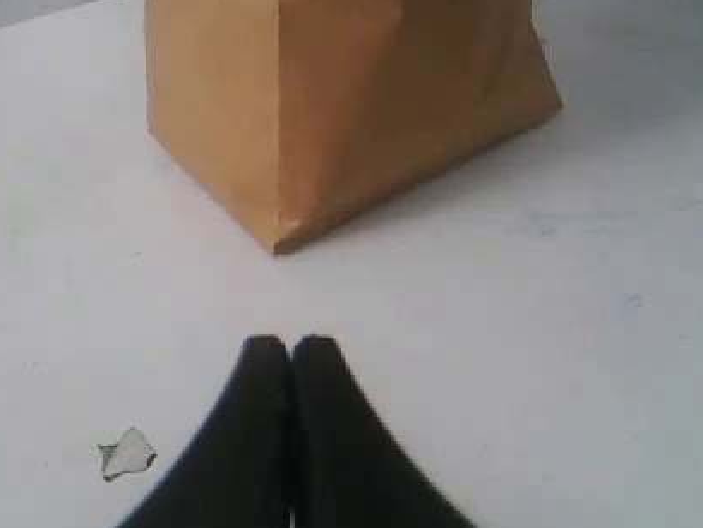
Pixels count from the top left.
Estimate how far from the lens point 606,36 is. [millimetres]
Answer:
598 mm
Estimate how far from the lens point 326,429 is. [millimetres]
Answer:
92 mm
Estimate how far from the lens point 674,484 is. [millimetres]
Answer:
318 mm
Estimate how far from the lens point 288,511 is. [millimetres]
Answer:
94 mm
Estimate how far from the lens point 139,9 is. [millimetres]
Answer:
689 mm
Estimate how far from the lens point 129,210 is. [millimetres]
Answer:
462 mm
